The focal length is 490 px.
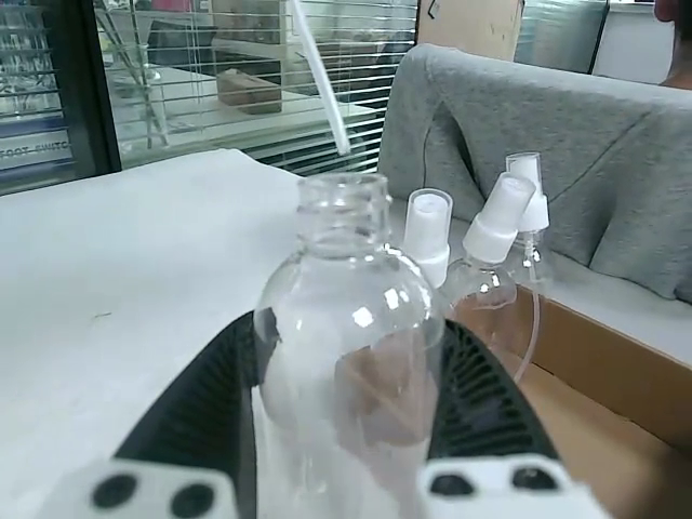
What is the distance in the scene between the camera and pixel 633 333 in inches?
14.68

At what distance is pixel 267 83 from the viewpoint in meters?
0.838

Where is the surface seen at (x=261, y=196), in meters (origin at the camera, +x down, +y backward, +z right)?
(-0.078, -0.595, -0.116)

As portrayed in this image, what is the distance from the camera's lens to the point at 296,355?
0.112 metres

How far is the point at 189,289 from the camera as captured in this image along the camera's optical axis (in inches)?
15.70

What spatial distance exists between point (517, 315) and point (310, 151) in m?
0.726

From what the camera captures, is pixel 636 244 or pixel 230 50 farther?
pixel 230 50

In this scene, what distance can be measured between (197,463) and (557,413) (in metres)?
0.264

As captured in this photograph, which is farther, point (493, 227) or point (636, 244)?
point (636, 244)

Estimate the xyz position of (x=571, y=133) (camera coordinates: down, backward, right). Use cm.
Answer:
(-8.5, -32.8, 14.4)

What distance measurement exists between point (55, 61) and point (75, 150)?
107mm

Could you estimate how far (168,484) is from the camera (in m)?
0.072

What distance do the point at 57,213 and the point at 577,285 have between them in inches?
20.58

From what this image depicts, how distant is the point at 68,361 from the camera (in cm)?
31.5

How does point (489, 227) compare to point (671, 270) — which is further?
point (671, 270)

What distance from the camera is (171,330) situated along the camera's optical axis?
0.350 m

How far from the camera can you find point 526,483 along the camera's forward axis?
0.073 metres

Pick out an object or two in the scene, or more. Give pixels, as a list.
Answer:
- uncapped bottle [346, 270]
